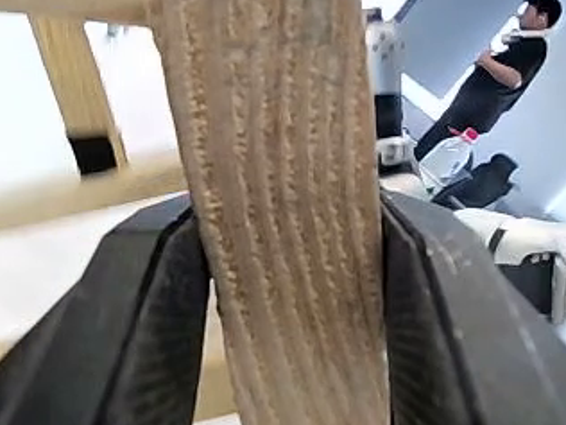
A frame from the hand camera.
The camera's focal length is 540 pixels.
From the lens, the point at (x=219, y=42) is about 7cm away.
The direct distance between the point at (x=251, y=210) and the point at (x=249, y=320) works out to 2cm.
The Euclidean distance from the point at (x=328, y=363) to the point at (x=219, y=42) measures 6cm.
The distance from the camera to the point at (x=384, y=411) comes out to 10cm.
